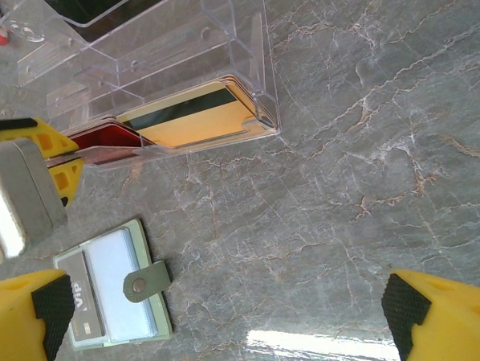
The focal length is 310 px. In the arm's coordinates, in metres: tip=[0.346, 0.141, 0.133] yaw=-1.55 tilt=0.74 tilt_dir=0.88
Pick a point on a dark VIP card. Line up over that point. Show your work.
Dark VIP card: pixel (87, 322)
Spot straight below the gripper: (336, 223)
Gap right in the image: about -0.246 m
Gap up in the image: about -0.126 m
Image right, in the arm's axes = (cos(yaw), sin(yaw)) = (cos(-1.55), sin(-1.55)) = (0.021, -1.000)
Image up, in the arm's axes = (-sin(yaw), cos(yaw)) = (1.000, 0.021)
Move = gap right * image right + gap up * image up = -0.246 * (0.021, -1.000) + (-0.126) * (1.000, 0.021) = (-0.131, 0.243) m
New position = tip + move = (0.346, 0.141) + (-0.131, 0.243) = (0.215, 0.384) m
Distance to move = sqrt((-0.131)^2 + 0.243^2) = 0.276 m
Lined up before the move (within 0.02 m)? 0.276 >= 0.02, so no
